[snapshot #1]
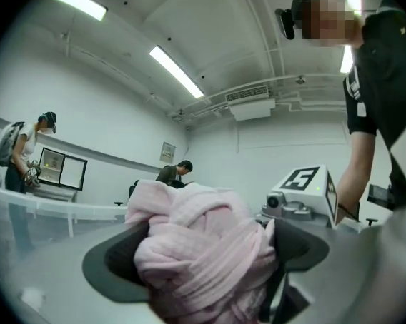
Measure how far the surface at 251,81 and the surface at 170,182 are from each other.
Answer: 2.53 m
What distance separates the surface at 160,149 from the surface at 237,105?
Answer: 2.17 m
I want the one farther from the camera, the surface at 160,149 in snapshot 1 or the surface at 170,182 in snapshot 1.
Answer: the surface at 160,149 in snapshot 1
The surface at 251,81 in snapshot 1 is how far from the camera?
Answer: 1.90 m
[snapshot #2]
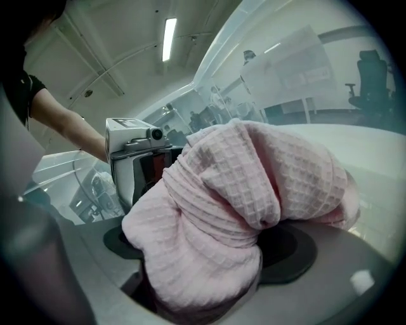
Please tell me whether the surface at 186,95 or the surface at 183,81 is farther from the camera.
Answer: the surface at 183,81
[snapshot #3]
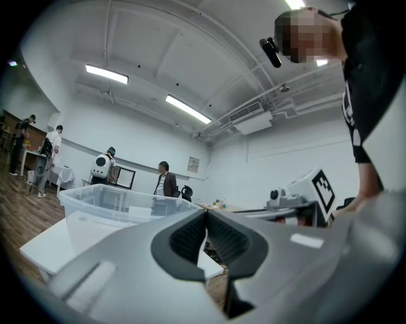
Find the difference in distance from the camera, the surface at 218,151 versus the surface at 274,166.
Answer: 1.63 m
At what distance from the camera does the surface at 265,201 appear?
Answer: 1.85 m
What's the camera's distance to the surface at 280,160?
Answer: 1.83 m
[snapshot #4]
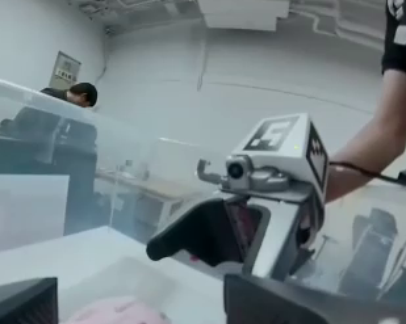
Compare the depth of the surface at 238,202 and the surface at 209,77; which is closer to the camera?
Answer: the surface at 238,202
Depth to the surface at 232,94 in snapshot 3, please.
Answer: 1.99 m
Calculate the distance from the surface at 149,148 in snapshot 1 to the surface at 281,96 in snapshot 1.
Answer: 3.12 m
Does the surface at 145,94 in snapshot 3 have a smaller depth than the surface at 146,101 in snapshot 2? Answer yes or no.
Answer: yes
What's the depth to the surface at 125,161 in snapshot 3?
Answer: 2.30 m
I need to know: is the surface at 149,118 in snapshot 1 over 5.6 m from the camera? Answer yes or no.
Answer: no
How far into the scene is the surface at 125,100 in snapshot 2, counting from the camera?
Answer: 2.25 m
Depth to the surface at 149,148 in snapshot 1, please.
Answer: 2.59 m
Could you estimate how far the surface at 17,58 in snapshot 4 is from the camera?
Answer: 1.55 m
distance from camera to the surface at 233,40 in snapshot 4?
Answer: 2.49 m
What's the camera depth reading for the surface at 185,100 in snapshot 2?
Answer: 0.30 m
